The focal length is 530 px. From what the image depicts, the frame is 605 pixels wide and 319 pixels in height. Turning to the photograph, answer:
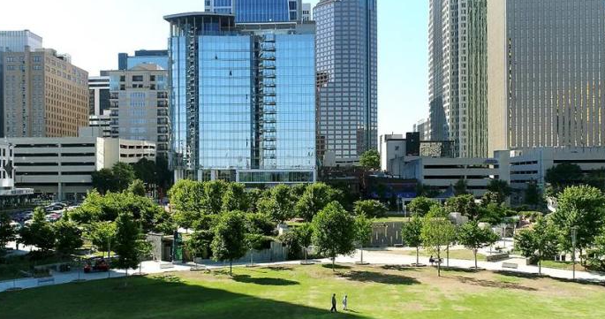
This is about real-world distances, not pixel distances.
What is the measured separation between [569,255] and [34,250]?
75.5 m

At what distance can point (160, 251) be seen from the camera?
7308 centimetres

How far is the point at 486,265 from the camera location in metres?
71.9

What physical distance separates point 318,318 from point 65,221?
4792 cm

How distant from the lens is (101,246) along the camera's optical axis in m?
65.7

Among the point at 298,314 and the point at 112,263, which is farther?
the point at 112,263

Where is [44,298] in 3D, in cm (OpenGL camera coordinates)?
(-2408, -1294, -4878)

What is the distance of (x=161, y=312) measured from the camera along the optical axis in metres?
43.3

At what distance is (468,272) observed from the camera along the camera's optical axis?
66461 millimetres

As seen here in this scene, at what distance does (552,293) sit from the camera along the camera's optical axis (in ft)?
173

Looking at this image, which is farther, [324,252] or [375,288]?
[324,252]

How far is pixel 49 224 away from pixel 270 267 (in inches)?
1175

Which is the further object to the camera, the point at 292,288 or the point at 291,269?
the point at 291,269

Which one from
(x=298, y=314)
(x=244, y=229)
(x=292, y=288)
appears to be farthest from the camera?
(x=244, y=229)

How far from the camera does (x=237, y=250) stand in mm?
63345

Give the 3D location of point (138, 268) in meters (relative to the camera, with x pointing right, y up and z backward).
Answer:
(-20.02, -13.23, -64.05)

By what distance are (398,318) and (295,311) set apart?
8.40 meters

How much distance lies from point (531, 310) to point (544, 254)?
89.3 ft

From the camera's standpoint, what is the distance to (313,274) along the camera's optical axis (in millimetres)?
63492

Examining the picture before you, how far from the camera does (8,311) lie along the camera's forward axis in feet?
143

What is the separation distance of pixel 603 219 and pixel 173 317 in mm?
54081

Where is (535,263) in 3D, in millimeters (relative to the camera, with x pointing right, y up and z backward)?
(31475, -14123, -72562)

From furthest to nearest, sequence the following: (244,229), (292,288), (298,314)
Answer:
(244,229)
(292,288)
(298,314)
